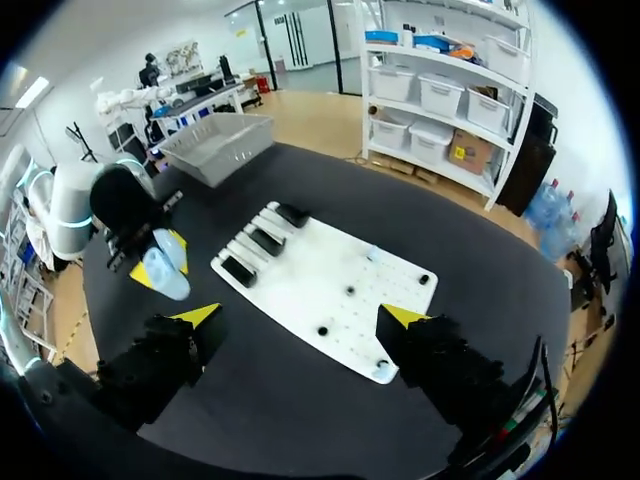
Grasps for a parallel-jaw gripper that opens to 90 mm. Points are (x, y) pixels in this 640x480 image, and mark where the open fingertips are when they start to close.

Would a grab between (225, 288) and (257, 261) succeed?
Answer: Yes

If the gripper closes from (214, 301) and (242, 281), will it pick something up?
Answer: No

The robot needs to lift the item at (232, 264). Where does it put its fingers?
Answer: [[233, 288], [252, 265]]

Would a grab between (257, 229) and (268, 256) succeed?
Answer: No

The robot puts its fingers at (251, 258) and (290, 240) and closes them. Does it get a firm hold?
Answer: Yes

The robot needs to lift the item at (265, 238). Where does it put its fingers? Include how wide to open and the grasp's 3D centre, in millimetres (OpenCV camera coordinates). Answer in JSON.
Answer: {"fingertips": [[260, 257], [278, 236]], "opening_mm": 42, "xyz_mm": [-55, 19, 303]}

